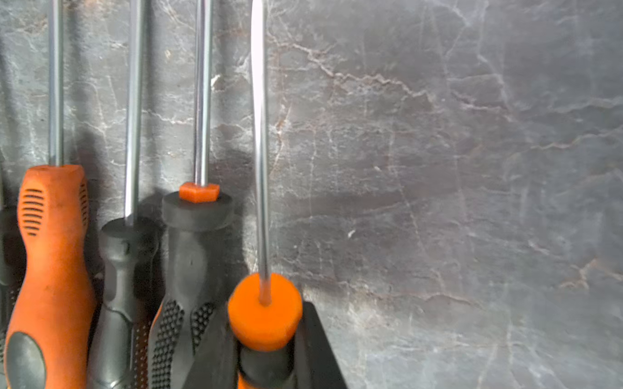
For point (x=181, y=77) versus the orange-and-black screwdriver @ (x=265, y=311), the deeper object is point (x=181, y=77).
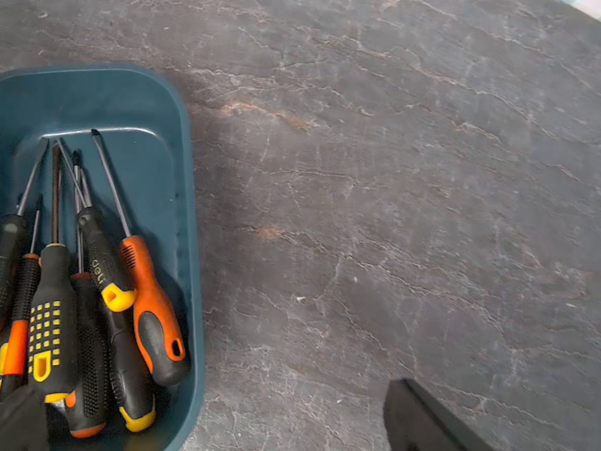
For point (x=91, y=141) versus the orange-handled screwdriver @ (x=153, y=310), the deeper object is point (x=91, y=141).
